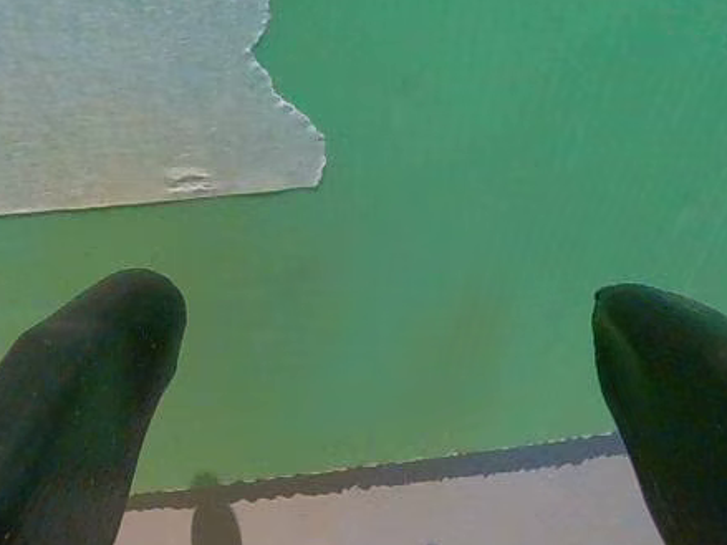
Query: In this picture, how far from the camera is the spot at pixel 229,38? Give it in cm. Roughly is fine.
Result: 12
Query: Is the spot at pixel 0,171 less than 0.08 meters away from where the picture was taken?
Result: nope
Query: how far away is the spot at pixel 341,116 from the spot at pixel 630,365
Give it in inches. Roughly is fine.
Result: 3
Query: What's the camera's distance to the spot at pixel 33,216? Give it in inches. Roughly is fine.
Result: 5
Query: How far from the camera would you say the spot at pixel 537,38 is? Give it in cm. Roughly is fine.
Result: 13
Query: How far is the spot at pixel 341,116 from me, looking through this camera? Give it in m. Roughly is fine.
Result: 0.13
